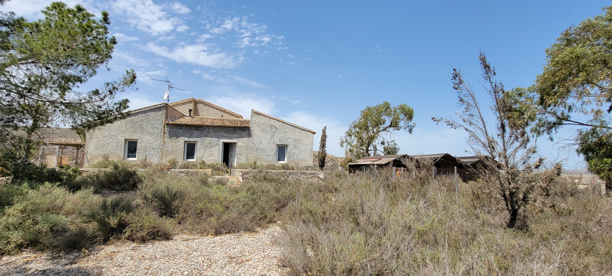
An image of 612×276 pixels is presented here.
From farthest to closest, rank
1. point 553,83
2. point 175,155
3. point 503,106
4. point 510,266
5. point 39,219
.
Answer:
point 175,155 > point 553,83 > point 503,106 > point 39,219 > point 510,266

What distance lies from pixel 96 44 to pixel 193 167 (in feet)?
27.8

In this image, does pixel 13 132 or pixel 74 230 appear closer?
pixel 74 230

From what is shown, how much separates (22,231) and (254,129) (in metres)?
12.5

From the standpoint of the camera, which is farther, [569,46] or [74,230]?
[569,46]

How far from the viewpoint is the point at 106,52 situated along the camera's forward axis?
728 cm

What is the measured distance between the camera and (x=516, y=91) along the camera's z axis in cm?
1367

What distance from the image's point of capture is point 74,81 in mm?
6844

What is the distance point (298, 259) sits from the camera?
3463 millimetres

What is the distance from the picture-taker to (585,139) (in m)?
11.9

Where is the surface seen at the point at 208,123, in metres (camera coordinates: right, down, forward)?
(-5.56, -0.81, 15.86)

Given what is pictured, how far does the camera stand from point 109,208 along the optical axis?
504 cm

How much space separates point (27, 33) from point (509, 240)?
9.39m

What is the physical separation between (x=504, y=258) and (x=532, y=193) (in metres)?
3.22

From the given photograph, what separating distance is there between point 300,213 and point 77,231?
374cm

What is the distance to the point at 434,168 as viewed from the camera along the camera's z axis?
9.31 m

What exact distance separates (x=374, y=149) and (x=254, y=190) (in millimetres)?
17652

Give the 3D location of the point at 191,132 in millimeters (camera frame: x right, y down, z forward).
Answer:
(-6501, -320, 15773)

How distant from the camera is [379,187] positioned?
22.4ft

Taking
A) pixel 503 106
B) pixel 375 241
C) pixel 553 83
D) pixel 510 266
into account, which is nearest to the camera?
pixel 510 266

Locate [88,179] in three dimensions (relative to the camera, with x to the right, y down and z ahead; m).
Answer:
(-7.26, 1.40, 9.32)

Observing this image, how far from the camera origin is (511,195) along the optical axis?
17.4ft
